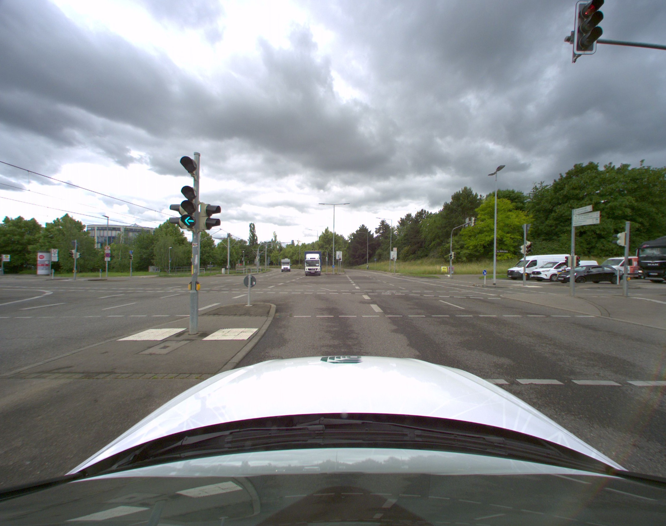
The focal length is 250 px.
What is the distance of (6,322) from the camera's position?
22.5 feet

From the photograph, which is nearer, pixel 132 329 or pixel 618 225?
pixel 132 329

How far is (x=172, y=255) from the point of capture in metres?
49.9

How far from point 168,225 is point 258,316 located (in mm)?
64937

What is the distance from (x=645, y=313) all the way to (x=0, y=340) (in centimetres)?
1593

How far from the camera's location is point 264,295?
41.1ft

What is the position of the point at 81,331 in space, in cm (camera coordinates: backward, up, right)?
(-580, -161, -596)

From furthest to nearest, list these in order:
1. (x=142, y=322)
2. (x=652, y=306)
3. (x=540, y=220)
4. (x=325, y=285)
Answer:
(x=540, y=220) → (x=325, y=285) → (x=652, y=306) → (x=142, y=322)

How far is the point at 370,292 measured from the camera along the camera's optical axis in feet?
44.1

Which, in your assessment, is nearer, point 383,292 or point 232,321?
point 232,321

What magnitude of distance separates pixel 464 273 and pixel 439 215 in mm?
32135

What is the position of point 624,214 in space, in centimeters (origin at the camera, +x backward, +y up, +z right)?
(-3892, 724, 4476)

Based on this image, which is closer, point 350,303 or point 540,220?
point 350,303

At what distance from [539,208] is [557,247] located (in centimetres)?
1447

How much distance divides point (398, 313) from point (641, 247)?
88.2 feet

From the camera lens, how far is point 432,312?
7697 mm

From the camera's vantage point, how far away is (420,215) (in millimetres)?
66875

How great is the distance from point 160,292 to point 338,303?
11243 mm

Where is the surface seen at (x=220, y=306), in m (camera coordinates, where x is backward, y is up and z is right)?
(-8.30, -1.49, -3.90)

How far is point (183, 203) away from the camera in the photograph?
17.6ft

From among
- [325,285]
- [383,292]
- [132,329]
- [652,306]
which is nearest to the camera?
[132,329]

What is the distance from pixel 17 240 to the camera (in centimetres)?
4894

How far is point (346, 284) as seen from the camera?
1963cm
